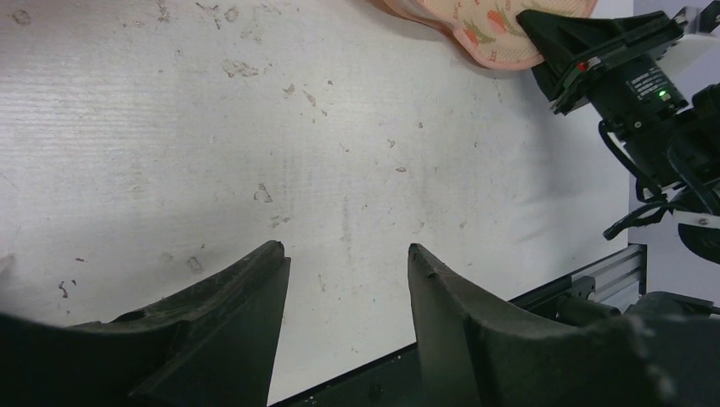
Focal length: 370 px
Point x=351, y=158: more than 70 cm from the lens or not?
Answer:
No.
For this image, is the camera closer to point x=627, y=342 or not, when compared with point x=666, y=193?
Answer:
Yes.
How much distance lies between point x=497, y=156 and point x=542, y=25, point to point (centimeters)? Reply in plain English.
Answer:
About 12.9 cm.
